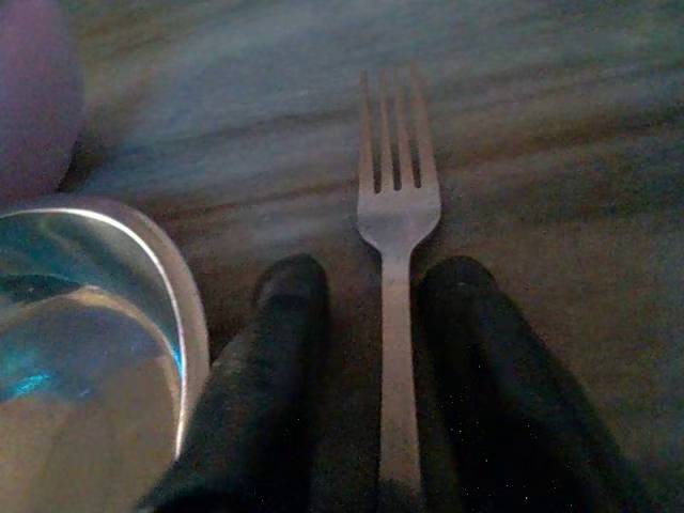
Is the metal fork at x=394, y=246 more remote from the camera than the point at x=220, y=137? no
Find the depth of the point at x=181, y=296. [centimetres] approximately 8 centimetres
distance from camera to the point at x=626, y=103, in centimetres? approximately 12 centimetres
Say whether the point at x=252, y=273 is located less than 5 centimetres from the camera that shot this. no
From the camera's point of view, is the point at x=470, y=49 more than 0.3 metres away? no
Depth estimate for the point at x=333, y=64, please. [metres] approximately 0.17 metres
